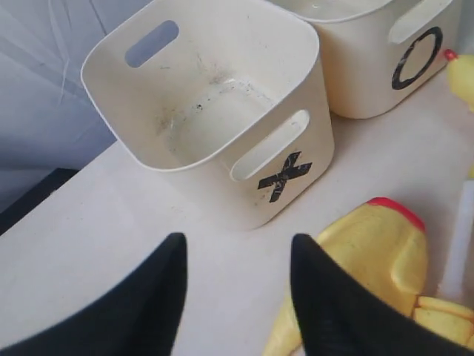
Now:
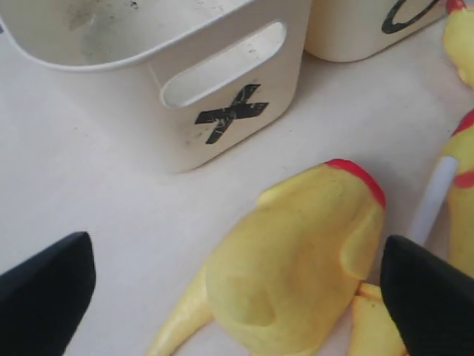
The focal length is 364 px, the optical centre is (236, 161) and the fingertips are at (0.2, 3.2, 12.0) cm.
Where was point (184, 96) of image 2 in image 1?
[246, 171]
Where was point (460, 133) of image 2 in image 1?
out of view
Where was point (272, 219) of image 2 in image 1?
[328, 252]
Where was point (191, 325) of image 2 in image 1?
[285, 348]
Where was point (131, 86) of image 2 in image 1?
[210, 173]
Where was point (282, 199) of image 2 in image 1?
[334, 235]
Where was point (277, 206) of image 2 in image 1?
[331, 242]
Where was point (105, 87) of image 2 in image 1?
[194, 176]
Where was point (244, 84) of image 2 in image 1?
[288, 153]
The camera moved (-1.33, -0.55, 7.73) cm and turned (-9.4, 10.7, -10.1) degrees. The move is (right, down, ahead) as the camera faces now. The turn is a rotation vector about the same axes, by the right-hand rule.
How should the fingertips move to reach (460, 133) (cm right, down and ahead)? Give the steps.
Match in image 1: out of view, so can't triangulate
Depth by eye ≈ 25.9 cm
Right of the camera ≈ 15.7 cm
Down from the camera ≈ -2.0 cm
From the fingertips = (right, down, depth) - fingertips = (15.7, -2.0, 25.9) - (0.2, 3.2, 12.0) = (15.5, -5.2, 13.9) cm
Between the fingers? no
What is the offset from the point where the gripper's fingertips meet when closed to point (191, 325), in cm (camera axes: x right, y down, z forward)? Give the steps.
Match in image 1: (285, 348)
Lens distortion: small
Corrected for the turn = (285, 348) rotated by (9.4, -10.7, 10.1) degrees = (190, 277)
Shift in y = 277 - 325 = -48 px
Pixels from centre = 277 - 161 = 116 px
Depth = (focal length × move down - pixels from centre × move ahead) / shift = (364 × (-0.55) - 116 × 7.73) / (-48) = (-200.2 - 896.68) / (-48) = -1096.88 / (-48) = 22.9 cm
Right of the camera = (x - centre x) × depth / focal length = (191 - 236) × 22.9 / 364 = -2.8 cm
Down from the camera = (y - centre y) × depth / focal length = (325 - 161) × 22.9 / 364 = 10.3 cm
From the fingertips = (right, down, depth) - fingertips = (-2.8, 10.3, 22.9) - (0.2, 3.2, 12.0) = (-3.0, 7.1, 10.9) cm
Between the fingers? no
